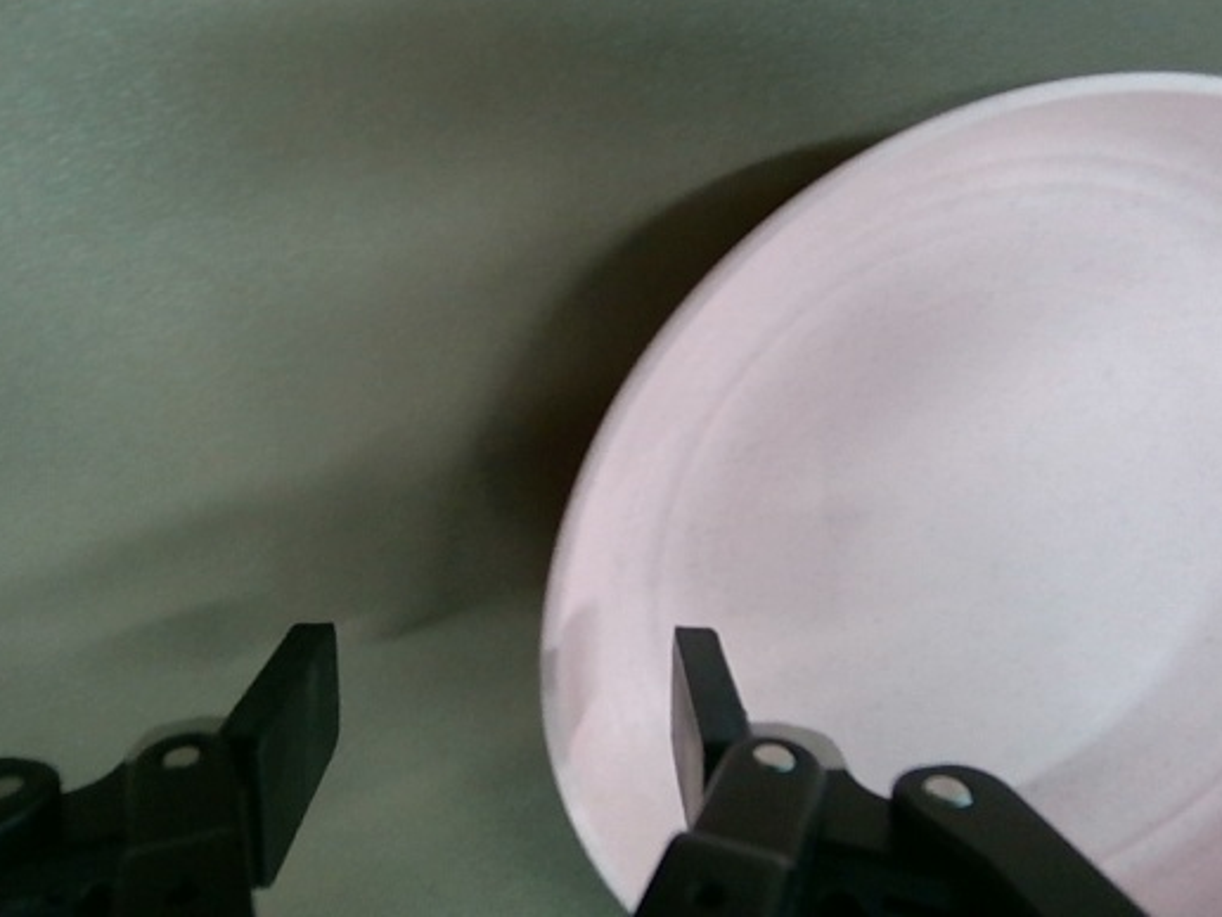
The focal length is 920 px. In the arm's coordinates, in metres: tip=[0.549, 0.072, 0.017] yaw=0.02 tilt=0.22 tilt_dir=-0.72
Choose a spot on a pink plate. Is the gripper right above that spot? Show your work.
Pink plate: pixel (965, 444)
Going straight down, the gripper lands at: (493, 657)
Gap right in the picture ≈ 0.096 m
Gap up in the picture ≈ 0.037 m
Picture right, in the arm's axes = (cos(yaw), sin(yaw)) = (cos(0.02), sin(0.02)) = (1.000, 0.020)
Picture up, in the arm's axes = (-sin(yaw), cos(yaw)) = (-0.020, 1.000)
Move = gap right * picture right + gap up * picture up = 0.096 * (1.000, 0.020) + 0.037 * (-0.020, 1.000) = (0.095, 0.039) m
Goal = tip + move = (0.549, 0.072) + (0.095, 0.039) = (0.644, 0.111) m
Length of the move = sqrt(0.095^2 + 0.039^2) = 0.103 m
Lined up (within 0.02 m)? 0.103 >= 0.02, so no
